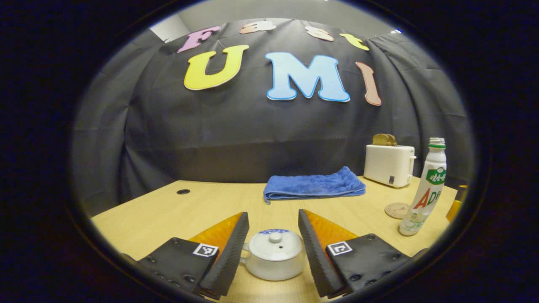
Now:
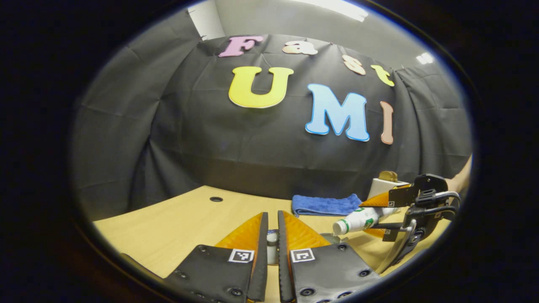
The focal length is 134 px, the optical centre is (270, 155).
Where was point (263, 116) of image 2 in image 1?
[220, 94]
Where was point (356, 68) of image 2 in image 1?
[321, 36]
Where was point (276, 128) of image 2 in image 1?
[234, 103]
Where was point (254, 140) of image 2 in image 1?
[213, 121]
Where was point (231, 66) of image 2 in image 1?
[188, 58]
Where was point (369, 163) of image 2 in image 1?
[358, 128]
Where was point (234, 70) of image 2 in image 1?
[189, 59]
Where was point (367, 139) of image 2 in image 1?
[347, 99]
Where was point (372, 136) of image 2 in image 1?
[354, 96]
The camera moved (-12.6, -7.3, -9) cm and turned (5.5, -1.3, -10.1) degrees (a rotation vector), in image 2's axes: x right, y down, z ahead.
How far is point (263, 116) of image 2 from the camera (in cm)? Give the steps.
Same point in image 1: (220, 94)
Lens distortion: too large to triangulate
Depth ≈ 62.8 cm
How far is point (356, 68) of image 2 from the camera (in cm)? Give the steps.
Same point in image 1: (321, 36)
Lens distortion: too large to triangulate
Depth ≈ 62.2 cm
